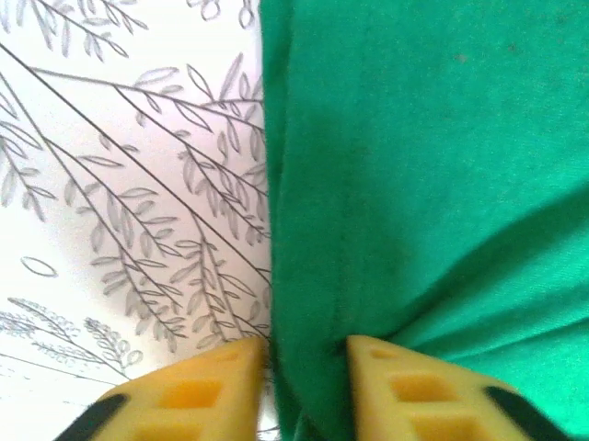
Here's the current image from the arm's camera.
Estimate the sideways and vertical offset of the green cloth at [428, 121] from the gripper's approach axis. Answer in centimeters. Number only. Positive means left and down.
(-3, -6)

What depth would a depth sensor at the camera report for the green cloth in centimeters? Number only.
8

